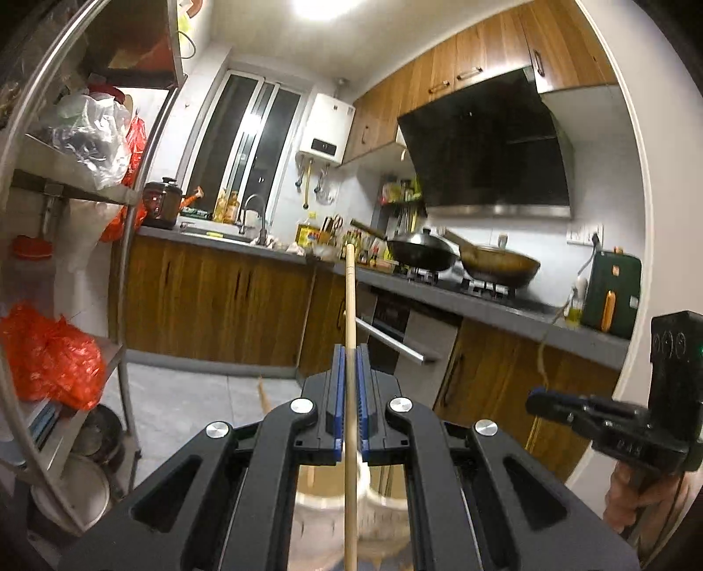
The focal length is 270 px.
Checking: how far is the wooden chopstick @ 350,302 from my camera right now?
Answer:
About 14.6 cm
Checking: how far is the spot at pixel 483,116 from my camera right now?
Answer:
About 88.7 cm
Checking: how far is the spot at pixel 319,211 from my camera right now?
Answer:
About 203.2 cm
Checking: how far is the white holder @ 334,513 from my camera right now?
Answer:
About 14.4 cm
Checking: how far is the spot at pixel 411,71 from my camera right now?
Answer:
About 124.1 cm
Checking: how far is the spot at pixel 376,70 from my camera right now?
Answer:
About 163.1 cm
